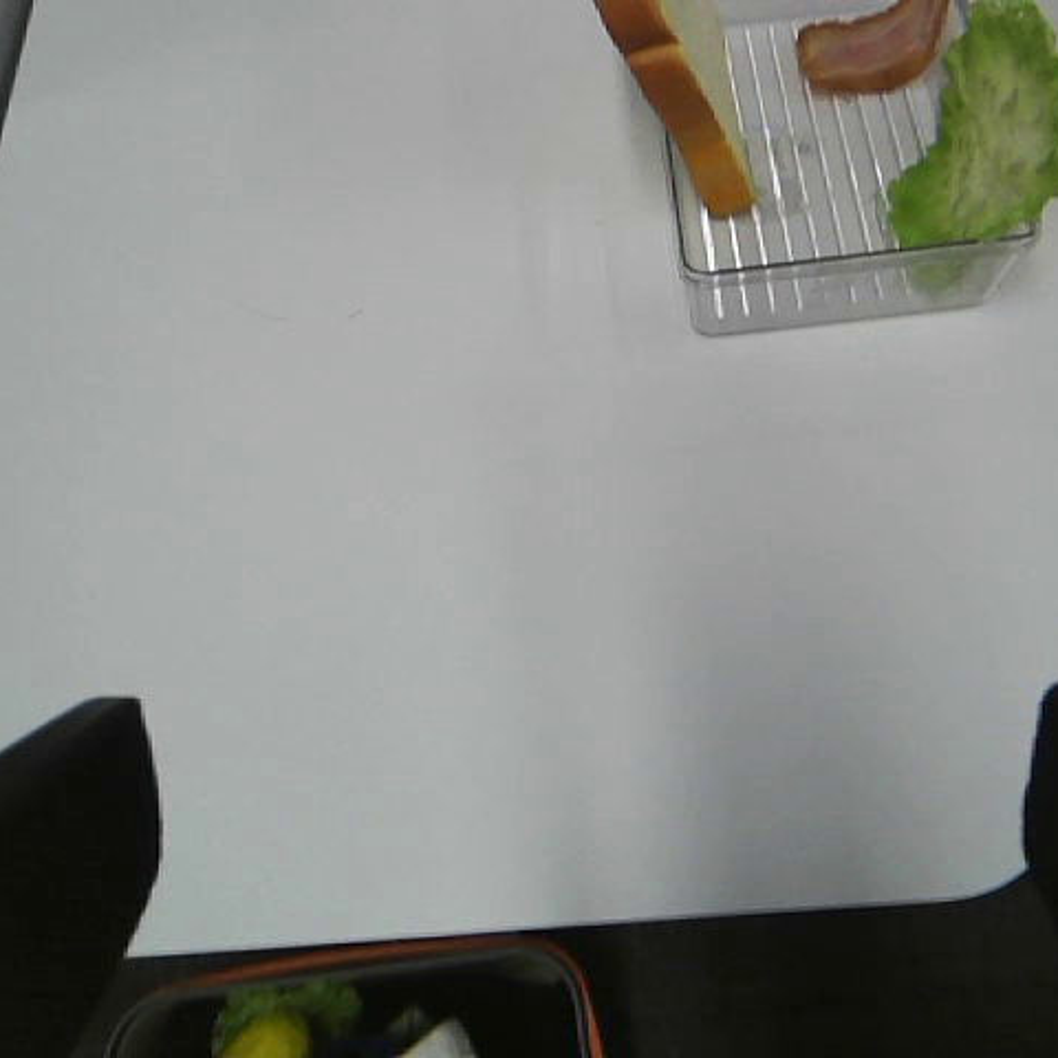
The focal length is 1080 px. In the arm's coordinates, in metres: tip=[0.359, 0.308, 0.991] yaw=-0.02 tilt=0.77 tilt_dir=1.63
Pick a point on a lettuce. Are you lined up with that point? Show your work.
Lettuce: pixel (995, 166)
Where the gripper would land, going straight down: (635, 887)
Gap right in the picture ≈ 0.141 m
Gap up in the picture ≈ 0.258 m
Picture right, in the arm's axes = (cos(yaw), sin(yaw)) = (cos(-0.02), sin(-0.02)) = (1.000, -0.020)
Picture up, in the arm's axes = (-sin(yaw), cos(yaw)) = (0.020, 1.000)
Move = gap right × picture right + gap up × picture up = 0.141 × (1.000, -0.020) + 0.258 × (0.020, 1.000) = (0.146, 0.255) m
New position = tip + move = (0.359, 0.308) + (0.146, 0.255) = (0.505, 0.563) m
Distance to move = √(0.146² + 0.255²) = 0.294 m
Lined up (within 0.02 m)? 0.294 ≥ 0.02, so no
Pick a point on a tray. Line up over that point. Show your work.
Tray: pixel (779, 285)
Where the gripper would land, going straight down: (635, 887)
Gap right in the picture ≈ 0.058 m
Gap up in the picture ≈ 0.213 m
Picture right, in the arm's axes = (cos(yaw), sin(yaw)) = (cos(-0.02), sin(-0.02)) = (1.000, -0.020)
Picture up, in the arm's axes = (-sin(yaw), cos(yaw)) = (0.020, 1.000)
Move = gap right × picture right + gap up × picture up = 0.058 × (1.000, -0.020) + 0.213 × (0.020, 1.000) = (0.062, 0.212) m
New position = tip + move = (0.359, 0.308) + (0.062, 0.212) = (0.421, 0.520) m
Distance to move = √(0.062² + 0.212²) = 0.221 m
Lined up to begin with (within 0.02 m)? 0.221 ≥ 0.02, so no
